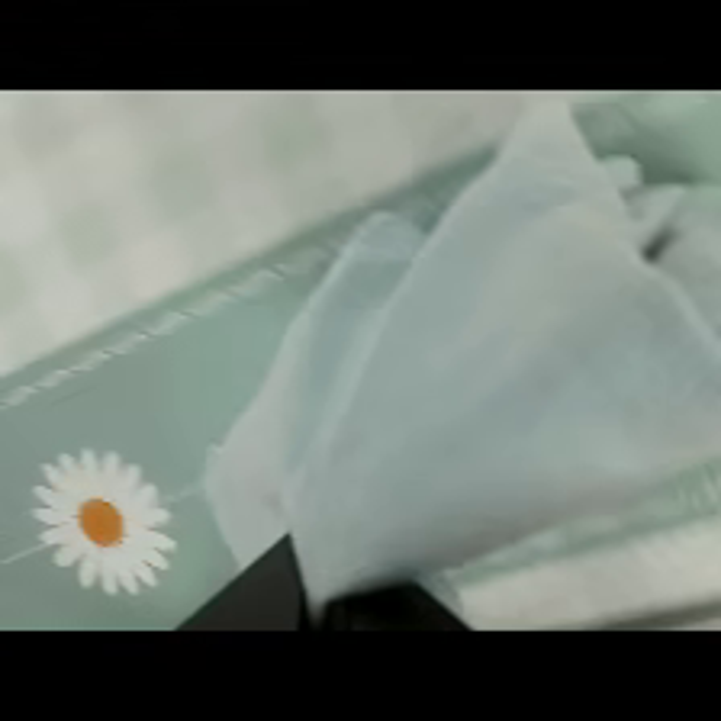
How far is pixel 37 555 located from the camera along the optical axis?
1.988 feet

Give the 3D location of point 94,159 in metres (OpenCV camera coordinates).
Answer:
(-0.147, -0.163, 0.498)

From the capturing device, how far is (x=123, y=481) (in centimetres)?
56.3

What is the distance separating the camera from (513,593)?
1.628ft

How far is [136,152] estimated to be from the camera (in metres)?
0.489

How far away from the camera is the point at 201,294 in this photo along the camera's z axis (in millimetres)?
501

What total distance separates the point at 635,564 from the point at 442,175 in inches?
10.69

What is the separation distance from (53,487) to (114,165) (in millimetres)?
253

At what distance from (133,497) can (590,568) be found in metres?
0.331

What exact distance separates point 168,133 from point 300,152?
9.1cm

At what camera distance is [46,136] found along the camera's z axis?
504 mm

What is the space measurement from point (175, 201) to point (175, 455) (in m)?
0.181

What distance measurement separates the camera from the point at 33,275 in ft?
1.745

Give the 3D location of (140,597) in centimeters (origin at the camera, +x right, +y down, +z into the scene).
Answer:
(-13.9, 15.8, 59.1)

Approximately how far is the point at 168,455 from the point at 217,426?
4.8 cm

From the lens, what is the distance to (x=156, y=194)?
49.3 centimetres

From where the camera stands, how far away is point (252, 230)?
1.575 ft

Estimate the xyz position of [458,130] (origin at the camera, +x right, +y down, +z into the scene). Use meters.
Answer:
(0.084, -0.157, 0.428)
